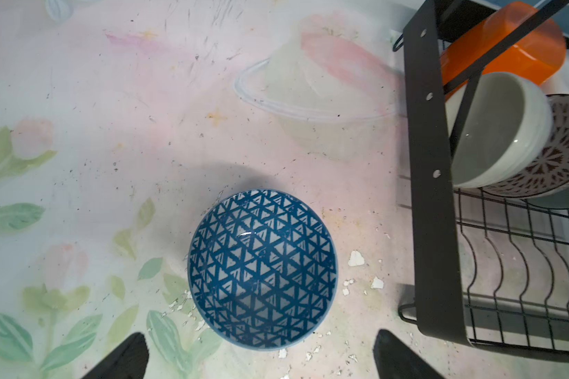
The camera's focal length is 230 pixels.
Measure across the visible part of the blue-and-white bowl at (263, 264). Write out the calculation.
Real size: about 11.6 cm
Opposite edges: (188, 269), (336, 269)
Size in pixels = 336 - 188 = 148 px
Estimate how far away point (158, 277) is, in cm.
23.2
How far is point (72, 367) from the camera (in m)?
0.20
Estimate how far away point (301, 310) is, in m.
0.19
